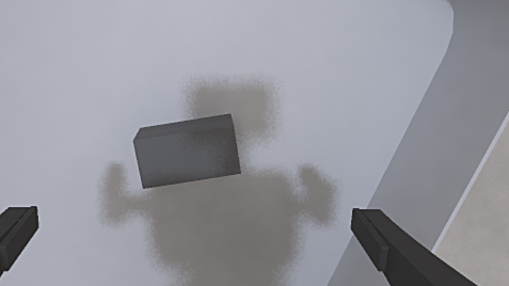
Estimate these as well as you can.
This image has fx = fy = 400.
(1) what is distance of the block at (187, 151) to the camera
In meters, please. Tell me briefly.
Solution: Somewhere near 0.226 m.
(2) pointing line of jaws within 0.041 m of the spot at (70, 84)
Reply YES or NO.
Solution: NO
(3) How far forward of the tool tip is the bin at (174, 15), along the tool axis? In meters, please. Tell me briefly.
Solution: Around 0.120 m to go.
